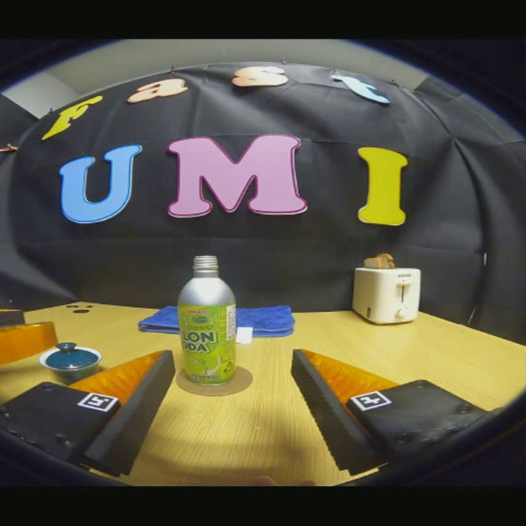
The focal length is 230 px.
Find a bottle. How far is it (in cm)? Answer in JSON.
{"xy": [206, 296], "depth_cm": 23.2}
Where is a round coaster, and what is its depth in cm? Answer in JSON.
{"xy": [239, 384], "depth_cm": 25.7}
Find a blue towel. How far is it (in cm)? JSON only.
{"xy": [271, 320], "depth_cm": 47.4}
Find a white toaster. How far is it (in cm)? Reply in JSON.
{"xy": [385, 286], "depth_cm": 41.6}
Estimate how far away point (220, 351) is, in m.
0.243
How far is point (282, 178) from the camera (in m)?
0.531
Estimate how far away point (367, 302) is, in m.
0.472
